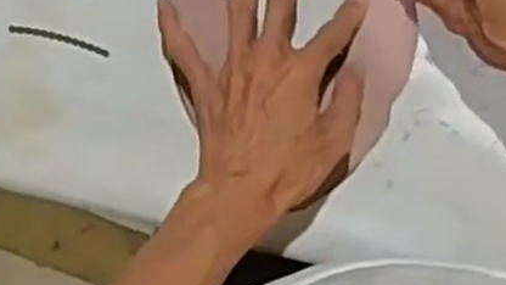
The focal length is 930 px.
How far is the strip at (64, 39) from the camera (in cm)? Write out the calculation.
Endpoints: (8, 26), (108, 52)
Physical span ≈ 7.1 cm
Span in the image = √((108 - 8)² + (52 - 26)²) = 103 px
Distance from the camera = focal length · physical span / span in the image = 930 · 7.1 / 103 = 64.1 cm
